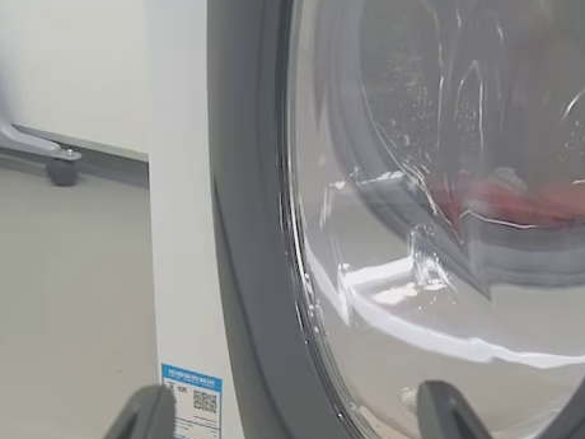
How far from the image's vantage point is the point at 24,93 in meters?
1.134

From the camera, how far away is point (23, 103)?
1143 millimetres

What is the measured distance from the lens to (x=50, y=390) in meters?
0.593

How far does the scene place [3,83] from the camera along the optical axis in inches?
44.97

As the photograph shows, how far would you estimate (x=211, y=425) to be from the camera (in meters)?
0.570
